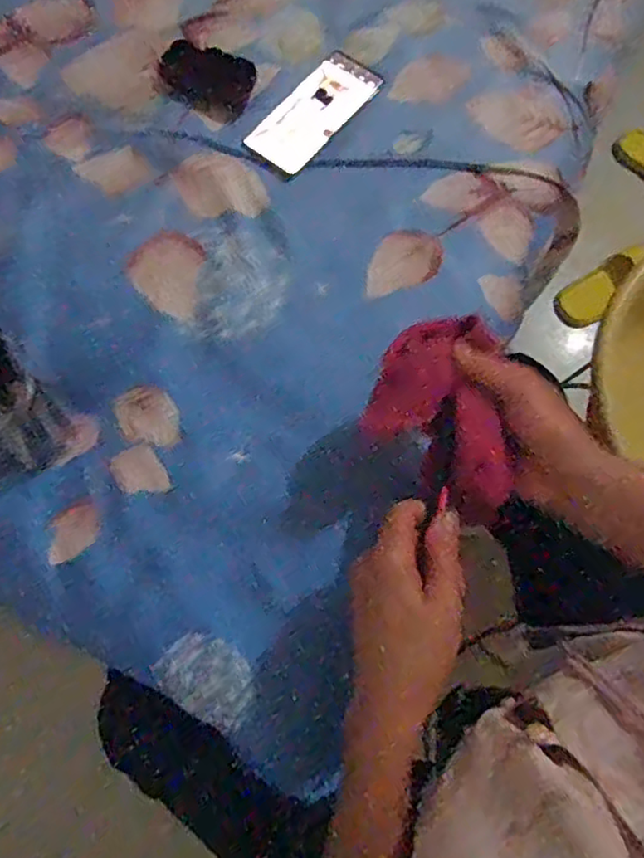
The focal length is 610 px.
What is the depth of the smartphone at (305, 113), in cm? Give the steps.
Edges: (360, 65), (265, 161)
True span across the line of sight ≈ 15.0 cm
Span in the image = √((360 − 265)² + (161 − 65)²) = 135 px
Depth = focal length × true span / span in the image = 610 × 15.0 / 135 = 67.8 cm
